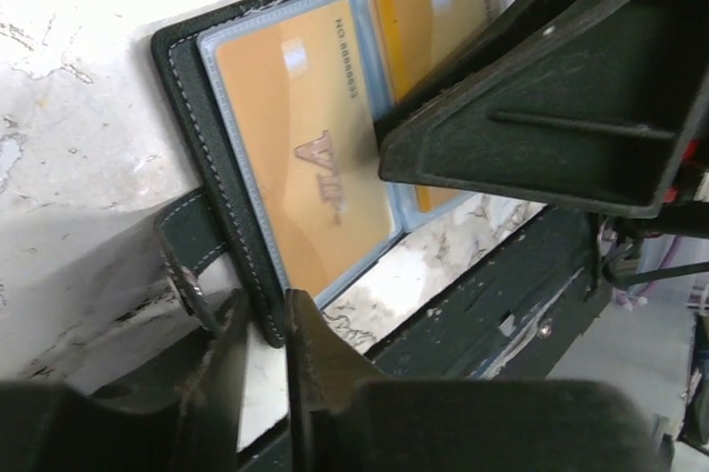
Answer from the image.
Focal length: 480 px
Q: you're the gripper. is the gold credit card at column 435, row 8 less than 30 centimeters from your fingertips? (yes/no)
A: Yes
